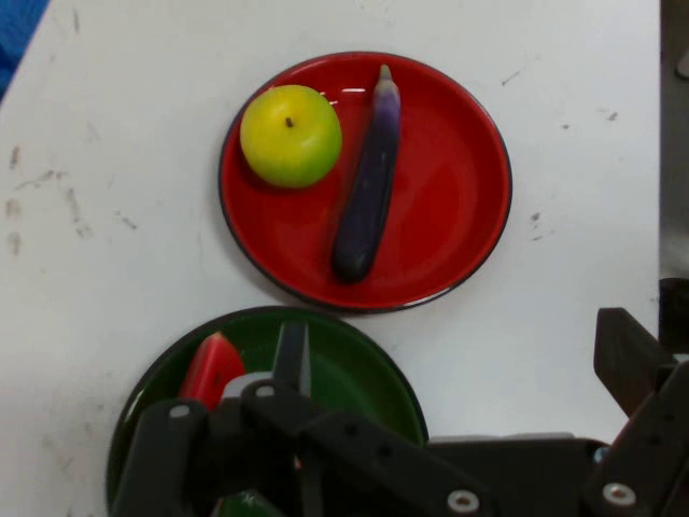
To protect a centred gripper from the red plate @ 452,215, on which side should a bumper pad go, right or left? right
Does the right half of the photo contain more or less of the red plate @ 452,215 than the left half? more
